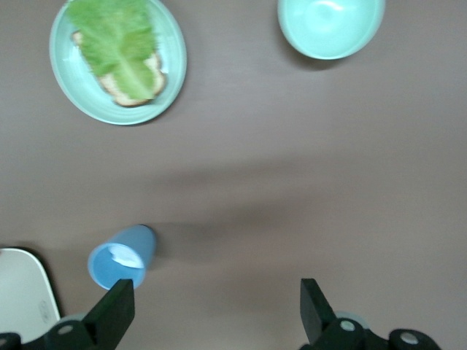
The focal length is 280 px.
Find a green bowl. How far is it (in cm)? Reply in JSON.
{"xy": [326, 29], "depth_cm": 42.7}
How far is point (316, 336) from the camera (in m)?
0.118
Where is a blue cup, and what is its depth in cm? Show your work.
Pixel: (124, 258)
Endpoints: (95, 281), (155, 241)
Size in the image = sqrt((155 - 95)**2 + (281 - 241)**2) = 72 px
Actual size ~ 11.1 cm
Depth = focal length * actual size / size in the image = 280 * 11.1 / 72 = 43.2 cm
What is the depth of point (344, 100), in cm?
46.0
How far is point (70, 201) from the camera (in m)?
0.501
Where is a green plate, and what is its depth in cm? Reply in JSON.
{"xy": [78, 83], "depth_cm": 44.2}
